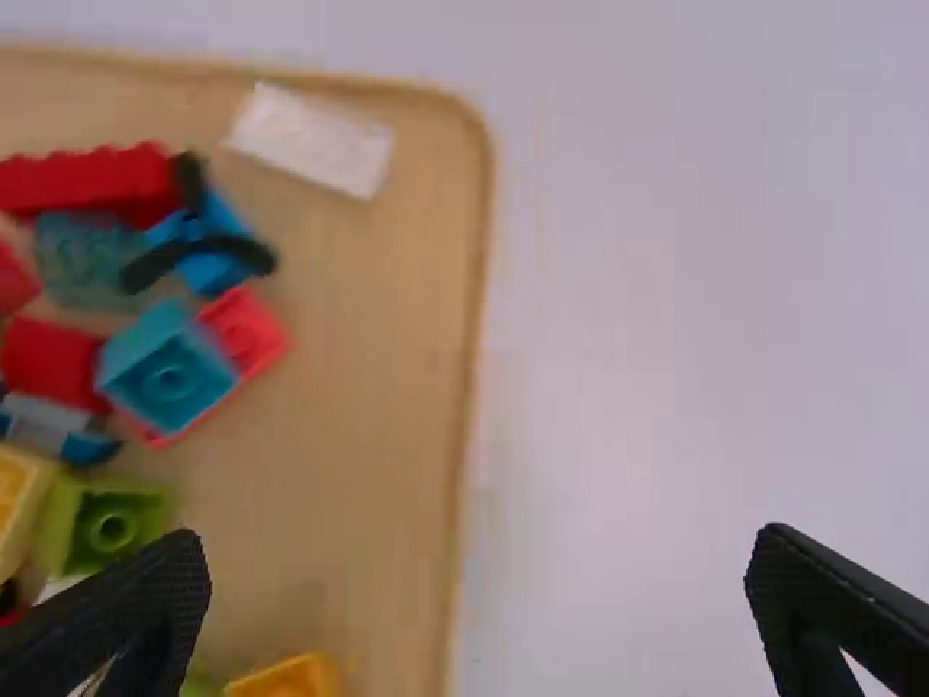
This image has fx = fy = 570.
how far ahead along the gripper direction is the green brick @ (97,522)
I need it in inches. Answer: 3.3 inches
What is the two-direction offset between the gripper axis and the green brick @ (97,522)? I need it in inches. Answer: Left 5.4 inches, then down 2.8 inches
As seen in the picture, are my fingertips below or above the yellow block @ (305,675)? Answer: Above
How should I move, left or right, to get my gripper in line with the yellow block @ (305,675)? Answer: Left
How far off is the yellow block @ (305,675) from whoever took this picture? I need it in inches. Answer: 7.9 inches
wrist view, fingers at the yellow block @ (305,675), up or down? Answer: Down
